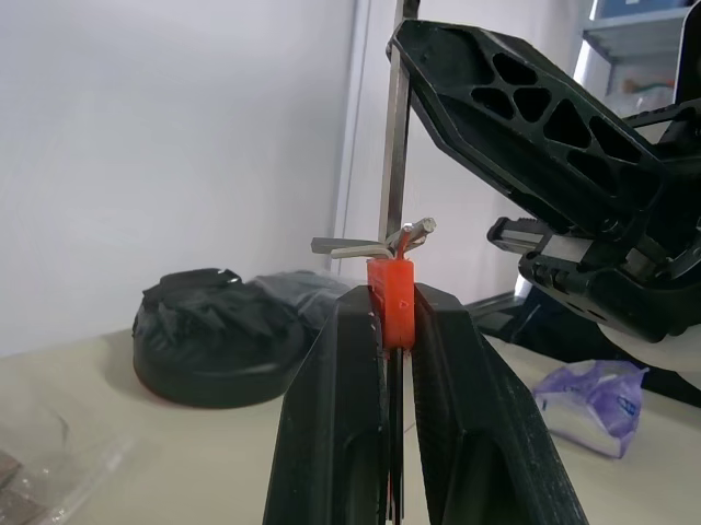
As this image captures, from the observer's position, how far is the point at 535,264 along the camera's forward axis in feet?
0.392

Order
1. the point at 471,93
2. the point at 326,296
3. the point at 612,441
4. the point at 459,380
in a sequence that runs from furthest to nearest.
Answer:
the point at 326,296 > the point at 612,441 > the point at 471,93 > the point at 459,380

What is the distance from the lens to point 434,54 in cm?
9.1

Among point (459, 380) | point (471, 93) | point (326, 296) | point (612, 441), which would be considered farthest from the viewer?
point (326, 296)

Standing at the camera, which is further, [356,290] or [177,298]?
[177,298]

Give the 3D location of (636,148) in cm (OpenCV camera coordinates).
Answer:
(6.3, -2.6, 9.4)

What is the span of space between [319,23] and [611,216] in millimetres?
954

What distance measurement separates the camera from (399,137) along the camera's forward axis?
95mm

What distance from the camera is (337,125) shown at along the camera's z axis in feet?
3.365

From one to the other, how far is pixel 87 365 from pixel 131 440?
0.525 feet

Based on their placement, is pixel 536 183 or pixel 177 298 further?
pixel 177 298

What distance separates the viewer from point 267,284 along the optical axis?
64.2 centimetres

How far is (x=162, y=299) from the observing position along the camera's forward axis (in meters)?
0.501

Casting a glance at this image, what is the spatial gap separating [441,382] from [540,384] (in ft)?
1.545

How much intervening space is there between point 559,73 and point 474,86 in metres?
0.019

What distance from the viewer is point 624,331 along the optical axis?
115 millimetres

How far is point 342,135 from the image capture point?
1.041 m

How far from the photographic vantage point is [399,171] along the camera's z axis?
95mm

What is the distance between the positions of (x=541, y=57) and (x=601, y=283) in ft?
0.177

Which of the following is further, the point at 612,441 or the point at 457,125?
the point at 612,441

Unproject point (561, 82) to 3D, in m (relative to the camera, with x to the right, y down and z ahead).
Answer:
(0.045, -0.039, 0.090)

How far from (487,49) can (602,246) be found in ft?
0.175

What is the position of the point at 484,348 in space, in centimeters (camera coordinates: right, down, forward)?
(2.2, 1.4, 7.1)
